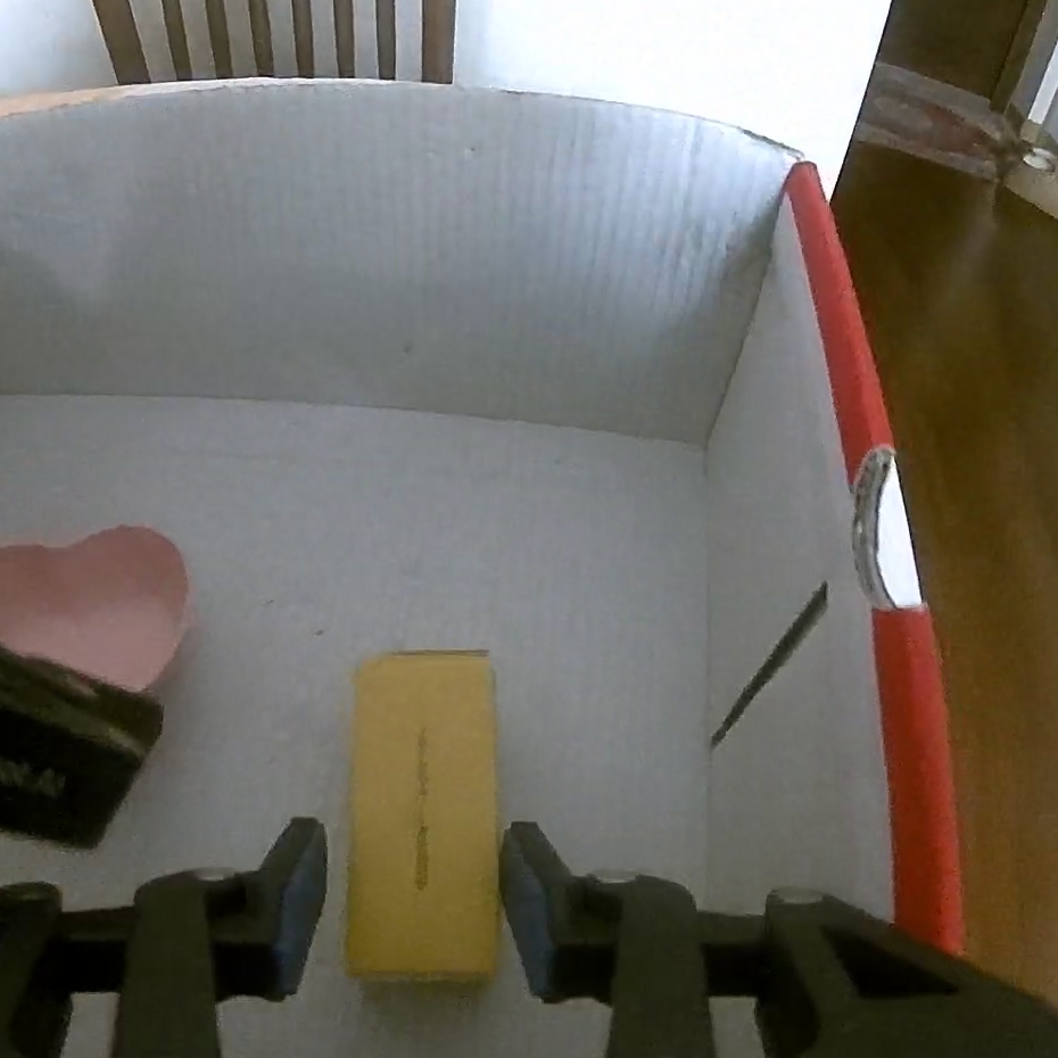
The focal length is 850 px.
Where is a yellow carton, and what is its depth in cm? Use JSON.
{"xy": [426, 809], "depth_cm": 16.3}
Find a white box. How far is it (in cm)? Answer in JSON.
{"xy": [320, 242], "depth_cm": 20.2}
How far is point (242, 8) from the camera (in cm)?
81.5
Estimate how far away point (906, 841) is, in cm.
9.3
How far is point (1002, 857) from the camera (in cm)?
90.1
